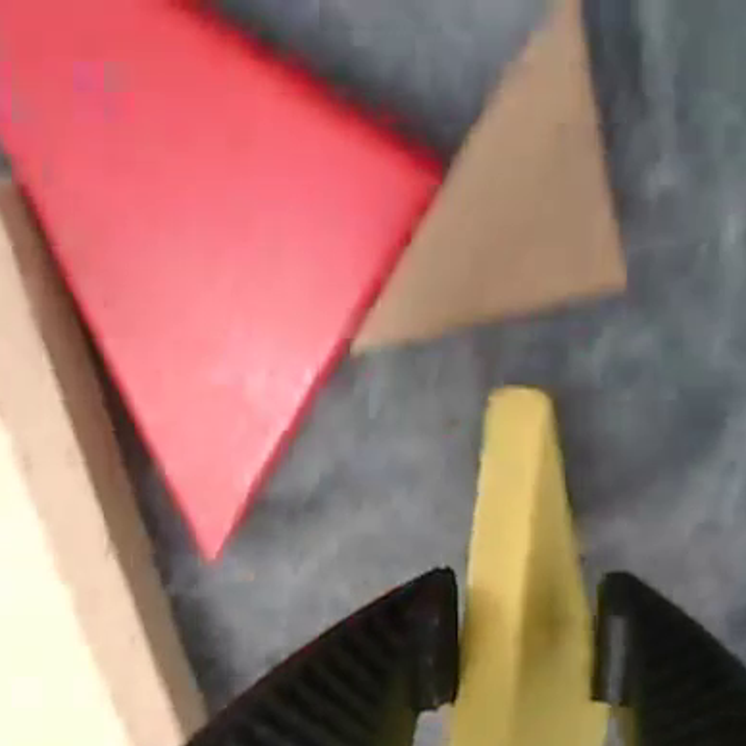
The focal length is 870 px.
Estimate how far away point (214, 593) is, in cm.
14.7
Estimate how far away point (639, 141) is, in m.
0.11
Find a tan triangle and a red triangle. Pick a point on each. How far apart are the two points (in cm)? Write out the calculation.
Tan triangle: pixel (504, 231), depth ≈ 10.8 cm
Red triangle: pixel (198, 252), depth ≈ 10.8 cm
Difference in the image plane ≈ 3.8 cm
Depth difference = 10.8 - 10.8 = 0.0 cm
Distance = √(difference in the image plane² + depth difference²) = √(3.8² + 0.0²) = 3.8 cm
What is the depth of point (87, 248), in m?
0.11
